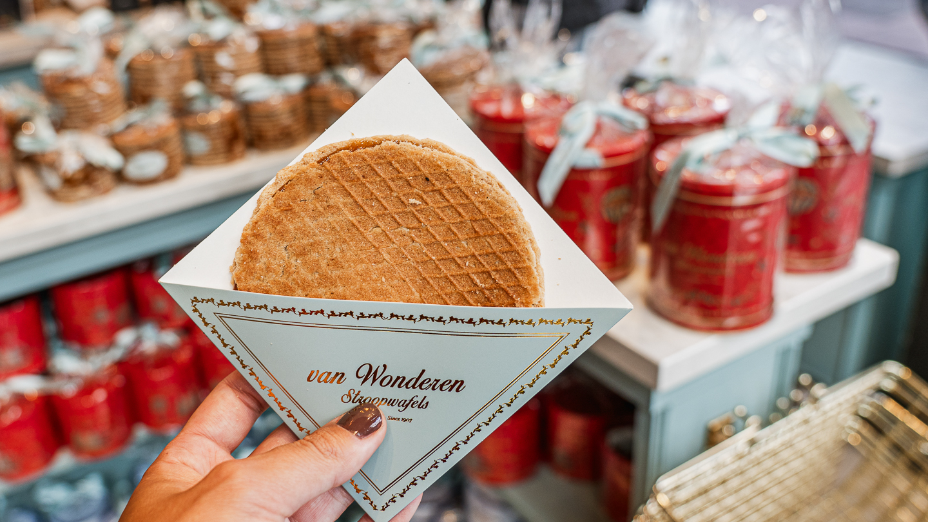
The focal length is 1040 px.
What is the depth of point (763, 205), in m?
0.741
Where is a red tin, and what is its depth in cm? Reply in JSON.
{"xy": [720, 240], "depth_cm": 75.0}
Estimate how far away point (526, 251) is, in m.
0.601
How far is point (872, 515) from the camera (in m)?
0.924
